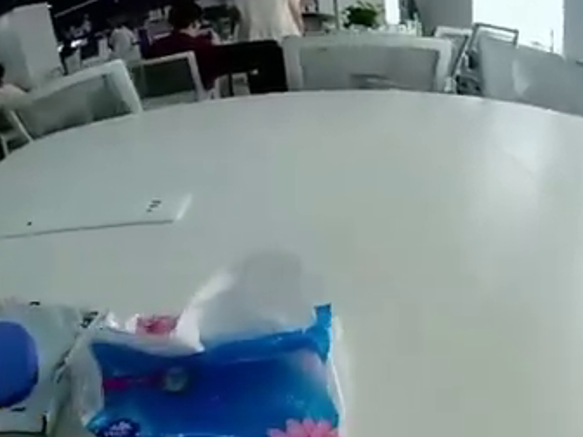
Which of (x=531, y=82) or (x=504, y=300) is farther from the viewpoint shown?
(x=531, y=82)

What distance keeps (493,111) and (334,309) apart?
2.500 ft

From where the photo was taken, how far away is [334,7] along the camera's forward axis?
4.84m

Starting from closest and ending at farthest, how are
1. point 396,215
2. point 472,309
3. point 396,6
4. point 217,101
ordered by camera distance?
1. point 472,309
2. point 396,215
3. point 217,101
4. point 396,6

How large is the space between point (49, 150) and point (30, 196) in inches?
14.01

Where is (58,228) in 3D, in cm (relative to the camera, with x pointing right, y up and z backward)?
(-29.8, -0.2, -40.8)

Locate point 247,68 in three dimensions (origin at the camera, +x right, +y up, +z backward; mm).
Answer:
(-226, 866, -1980)

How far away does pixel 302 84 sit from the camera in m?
0.94

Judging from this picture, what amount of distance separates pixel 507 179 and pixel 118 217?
50.2cm

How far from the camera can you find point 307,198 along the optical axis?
1.325 feet

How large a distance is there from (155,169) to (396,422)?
0.48 metres

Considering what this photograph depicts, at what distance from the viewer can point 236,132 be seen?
0.64 m

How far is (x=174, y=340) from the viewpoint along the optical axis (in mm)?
162

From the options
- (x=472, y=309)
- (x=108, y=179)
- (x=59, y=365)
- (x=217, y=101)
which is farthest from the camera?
(x=217, y=101)

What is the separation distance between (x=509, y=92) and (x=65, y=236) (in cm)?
117.3

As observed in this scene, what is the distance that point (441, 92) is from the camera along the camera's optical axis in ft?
3.08

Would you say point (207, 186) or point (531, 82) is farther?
point (531, 82)

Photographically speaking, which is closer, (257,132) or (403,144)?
(403,144)

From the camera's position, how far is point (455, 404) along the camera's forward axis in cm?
18.4

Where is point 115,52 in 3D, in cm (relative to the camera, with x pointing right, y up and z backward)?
(-165.5, 173.2, -311.5)

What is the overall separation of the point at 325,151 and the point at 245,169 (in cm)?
11.9

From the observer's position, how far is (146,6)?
110.48 inches

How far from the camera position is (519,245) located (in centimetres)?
31.3
